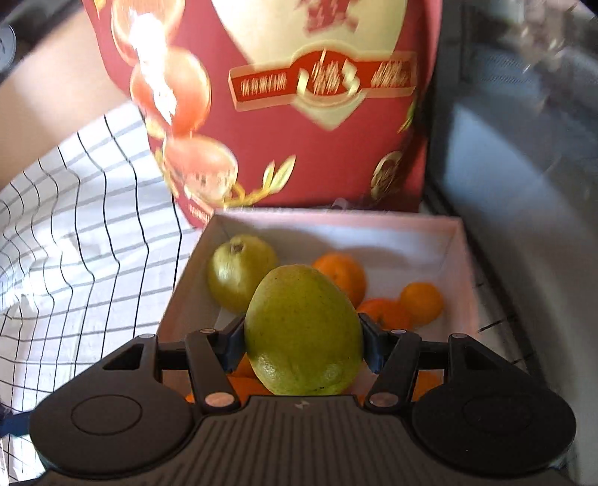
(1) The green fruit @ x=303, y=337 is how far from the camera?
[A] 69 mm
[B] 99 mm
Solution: B
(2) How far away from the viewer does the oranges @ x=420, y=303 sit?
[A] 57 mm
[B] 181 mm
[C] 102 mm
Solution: B
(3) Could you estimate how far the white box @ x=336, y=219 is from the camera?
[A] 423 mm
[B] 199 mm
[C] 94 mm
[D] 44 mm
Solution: B
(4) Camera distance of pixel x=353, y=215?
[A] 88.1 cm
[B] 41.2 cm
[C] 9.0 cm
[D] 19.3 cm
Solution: D
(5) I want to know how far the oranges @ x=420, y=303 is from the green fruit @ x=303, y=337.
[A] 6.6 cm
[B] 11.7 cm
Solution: B
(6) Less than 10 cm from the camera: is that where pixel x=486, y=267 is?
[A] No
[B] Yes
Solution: A
